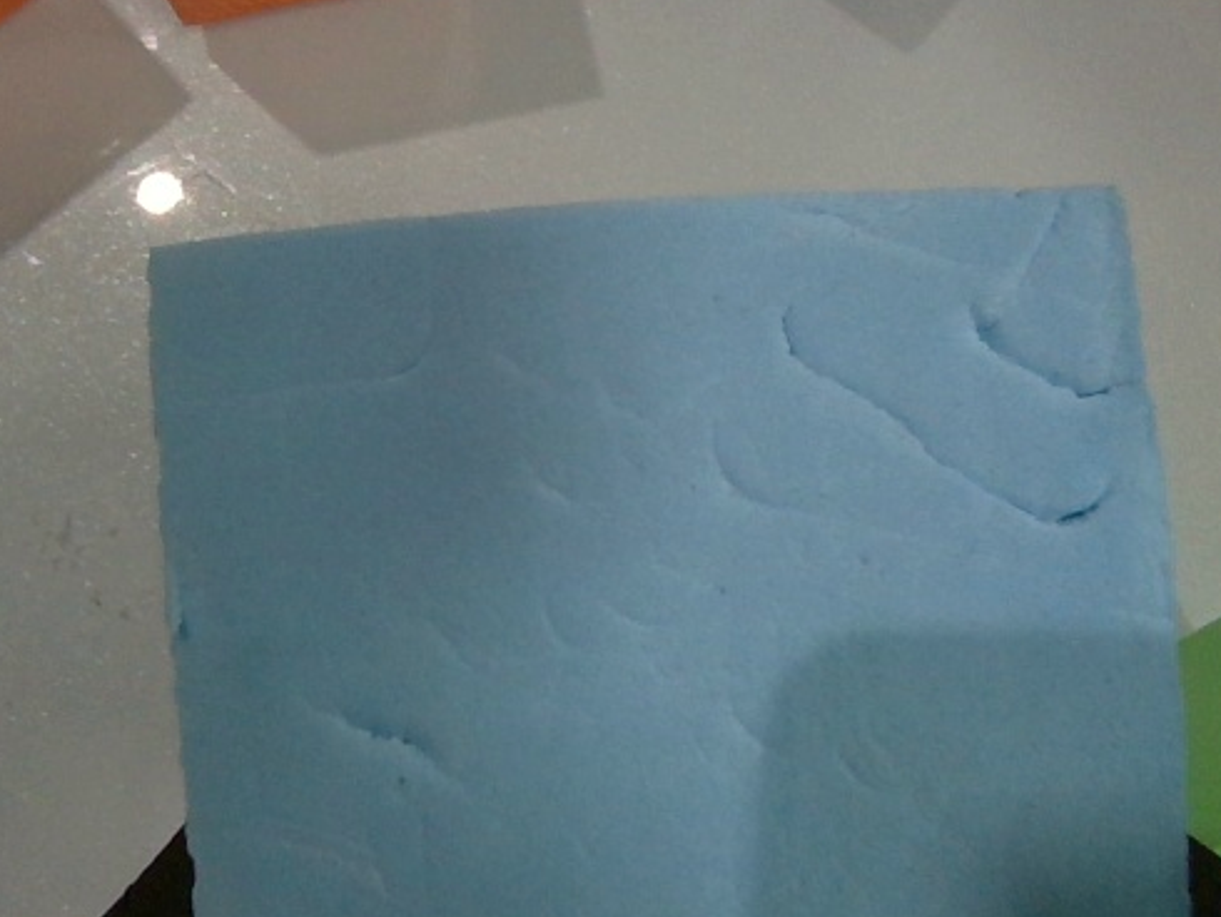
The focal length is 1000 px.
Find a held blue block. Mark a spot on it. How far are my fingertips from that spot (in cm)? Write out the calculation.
Where the fingertips would meet: pixel (587, 590), depth: about 10.2 cm
Held blue block: pixel (676, 594), depth: about 6.2 cm
Forward = object depth - fingertip depth = 6.2 - 10.2 = -4.0 cm
Right of the fingertips: about 0.2 cm
Down from the fingertips: about -0.8 cm
Distance = sqrt(forward^2 + right^2 + down^2) = sqrt((-4.0)^2 + 0.2^2 + (-0.8)^2) = 4.1 cm
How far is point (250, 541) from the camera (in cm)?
6.3
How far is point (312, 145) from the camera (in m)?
0.201
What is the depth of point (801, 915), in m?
0.061
